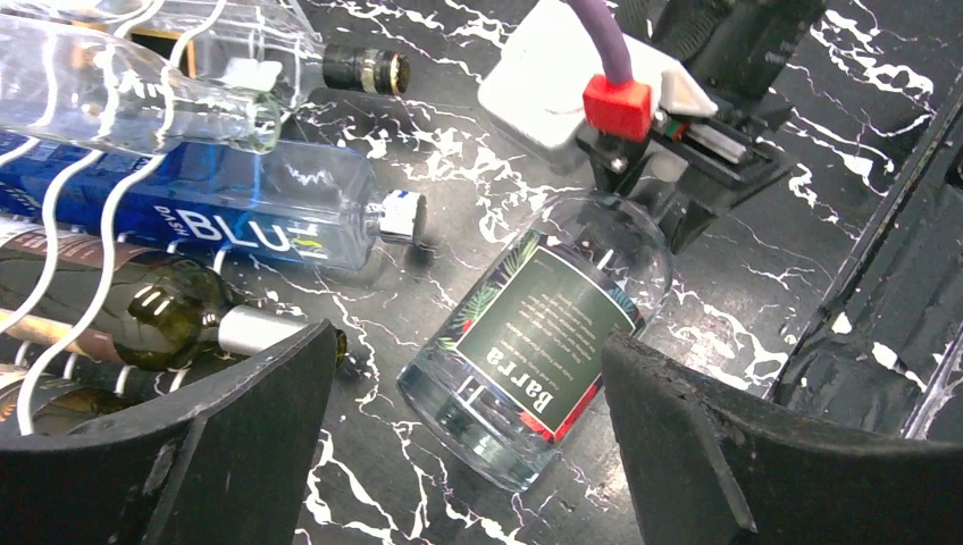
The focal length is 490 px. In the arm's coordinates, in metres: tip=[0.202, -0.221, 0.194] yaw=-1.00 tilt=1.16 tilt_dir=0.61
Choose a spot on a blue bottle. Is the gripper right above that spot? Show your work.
Blue bottle: at (227, 209)
Going straight down, the gripper lands at: (482, 366)
Offset right in the picture ≈ -0.153 m
Offset up in the picture ≈ 0.095 m
Picture right, in the arm's axes = (cos(yaw), sin(yaw)) = (cos(-1.00), sin(-1.00)) = (0.540, -0.841)
Picture up, in the arm's axes = (-sin(yaw), cos(yaw)) = (0.841, 0.540)
Move = offset right × picture right + offset up × picture up = -0.153 × (0.540, -0.841) + 0.095 × (0.841, 0.540) = (-0.003, 0.180) m
Target = tip + move = (0.202, -0.221) + (-0.003, 0.180) = (0.199, -0.041) m
Length of the move = √((-0.003)² + 0.180²) = 0.180 m
Lined up (within 0.02 m)? 0.180 ≥ 0.02, so no
